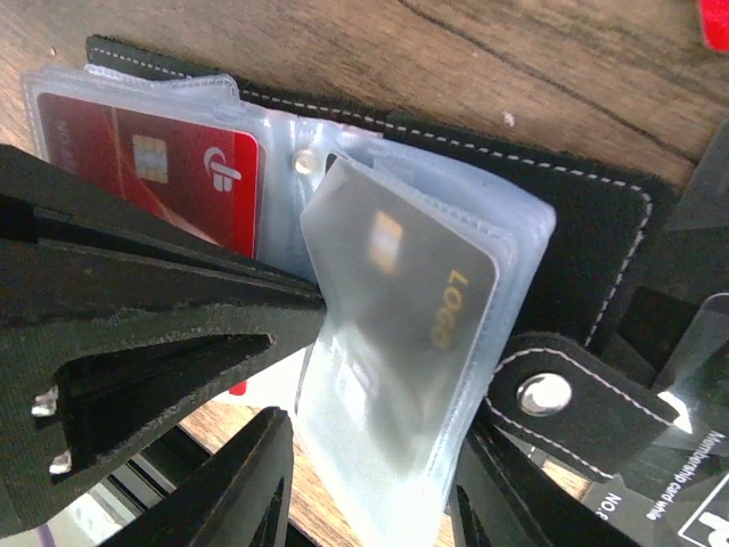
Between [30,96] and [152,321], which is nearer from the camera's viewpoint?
[152,321]

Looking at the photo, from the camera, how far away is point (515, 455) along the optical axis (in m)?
0.070

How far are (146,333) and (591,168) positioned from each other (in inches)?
3.47

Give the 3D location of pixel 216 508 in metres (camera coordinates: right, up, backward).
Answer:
(-0.019, -0.031, -0.057)

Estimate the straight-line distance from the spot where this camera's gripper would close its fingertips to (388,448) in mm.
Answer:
12

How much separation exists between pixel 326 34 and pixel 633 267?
82 mm

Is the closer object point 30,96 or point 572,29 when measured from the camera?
point 572,29

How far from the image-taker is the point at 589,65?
0.079 meters

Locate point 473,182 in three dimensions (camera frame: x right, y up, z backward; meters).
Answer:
(0.021, 0.017, -0.084)

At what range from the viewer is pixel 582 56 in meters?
0.079

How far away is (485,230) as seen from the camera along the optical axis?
0.241 ft

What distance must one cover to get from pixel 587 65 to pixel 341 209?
5.4 cm

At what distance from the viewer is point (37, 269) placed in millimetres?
69

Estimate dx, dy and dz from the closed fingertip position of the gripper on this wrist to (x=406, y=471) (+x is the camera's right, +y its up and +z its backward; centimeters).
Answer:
(0.8, -1.0, -0.4)

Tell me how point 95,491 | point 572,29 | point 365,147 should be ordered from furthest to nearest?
point 95,491 > point 365,147 > point 572,29

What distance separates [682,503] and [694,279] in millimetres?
54

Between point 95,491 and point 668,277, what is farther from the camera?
point 95,491

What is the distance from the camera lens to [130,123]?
104 millimetres

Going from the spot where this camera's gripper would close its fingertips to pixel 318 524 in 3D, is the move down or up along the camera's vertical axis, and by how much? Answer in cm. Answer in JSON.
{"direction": "down", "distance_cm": 6.4}

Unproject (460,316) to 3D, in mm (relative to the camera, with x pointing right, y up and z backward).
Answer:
(17, -8, -79)

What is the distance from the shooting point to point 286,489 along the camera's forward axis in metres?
0.095

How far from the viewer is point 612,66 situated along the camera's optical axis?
78 mm

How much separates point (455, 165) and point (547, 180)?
18 millimetres

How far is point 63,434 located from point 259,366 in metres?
0.045

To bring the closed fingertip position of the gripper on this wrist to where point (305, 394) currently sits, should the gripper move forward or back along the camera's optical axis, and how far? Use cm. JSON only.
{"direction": "forward", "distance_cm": 4.0}

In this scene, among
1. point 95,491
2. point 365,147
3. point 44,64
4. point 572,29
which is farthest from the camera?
point 95,491

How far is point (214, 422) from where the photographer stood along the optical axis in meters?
0.179
